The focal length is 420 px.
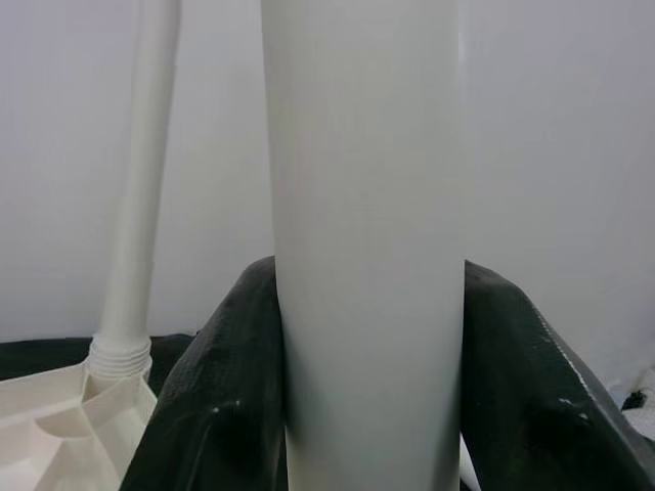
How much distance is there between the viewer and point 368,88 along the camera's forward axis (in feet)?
0.20

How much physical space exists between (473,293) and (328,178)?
0.03 meters

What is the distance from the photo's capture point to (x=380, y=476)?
6.9cm

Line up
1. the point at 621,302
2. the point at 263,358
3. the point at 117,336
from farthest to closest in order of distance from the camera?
1. the point at 621,302
2. the point at 117,336
3. the point at 263,358

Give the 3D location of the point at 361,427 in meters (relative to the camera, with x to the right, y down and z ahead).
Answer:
(0.005, 0.030, 0.067)

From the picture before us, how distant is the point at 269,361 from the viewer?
0.06 meters

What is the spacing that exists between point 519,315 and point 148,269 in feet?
1.02

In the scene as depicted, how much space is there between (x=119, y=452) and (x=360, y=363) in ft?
1.04

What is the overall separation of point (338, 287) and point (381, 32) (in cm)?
3.9

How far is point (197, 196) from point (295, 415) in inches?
14.15

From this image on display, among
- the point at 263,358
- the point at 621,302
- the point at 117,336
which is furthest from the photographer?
the point at 621,302

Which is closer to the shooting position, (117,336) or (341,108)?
(341,108)

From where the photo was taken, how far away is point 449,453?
0.07 metres

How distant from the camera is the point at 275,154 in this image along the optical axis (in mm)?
71

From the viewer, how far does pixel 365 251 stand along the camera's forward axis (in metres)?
0.06

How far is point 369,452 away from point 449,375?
1.8cm

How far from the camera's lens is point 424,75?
64mm

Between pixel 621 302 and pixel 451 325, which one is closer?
pixel 451 325

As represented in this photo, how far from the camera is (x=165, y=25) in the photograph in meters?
0.28

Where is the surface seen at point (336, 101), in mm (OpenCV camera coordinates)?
(1, -22, 64)

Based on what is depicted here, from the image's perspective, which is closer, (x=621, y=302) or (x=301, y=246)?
(x=301, y=246)

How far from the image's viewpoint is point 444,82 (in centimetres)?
6.6

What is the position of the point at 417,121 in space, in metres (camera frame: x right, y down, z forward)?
(0.013, -0.019, 0.064)
